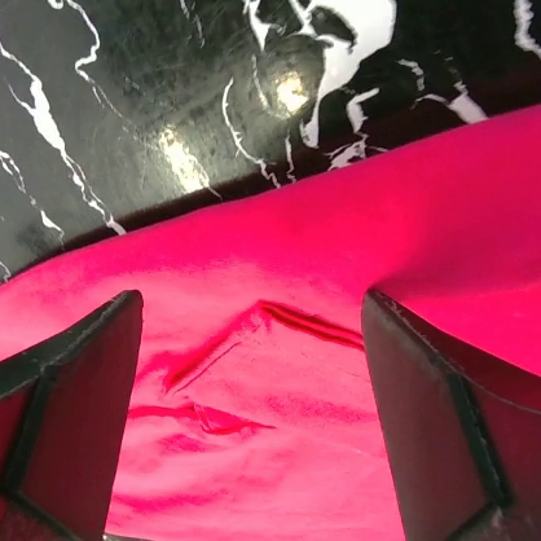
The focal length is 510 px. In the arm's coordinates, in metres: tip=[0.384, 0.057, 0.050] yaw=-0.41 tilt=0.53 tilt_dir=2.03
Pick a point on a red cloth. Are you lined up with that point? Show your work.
Red cloth: pixel (514, 227)
Going straight down, the gripper lands at: (270, 273)
Gap right in the picture ≈ 0.065 m
Gap up in the picture ≈ 0.029 m
Picture right, in the arm's axes = (cos(yaw), sin(yaw)) = (cos(-0.41), sin(-0.41)) = (0.917, -0.399)
Picture up, in the arm's axes = (-sin(yaw), cos(yaw)) = (0.399, 0.917)
Move = gap right * picture right + gap up * picture up = 0.065 * (0.917, -0.399) + 0.029 * (0.399, 0.917) = (0.071, 0.001) m
Goal = tip + move = (0.384, 0.057) + (0.071, 0.001) = (0.455, 0.058) m
Length of the move = sqrt(0.071^2 + 0.001^2) = 0.071 m
Lined up (within 0.02 m)? 0.071 >= 0.02, so no
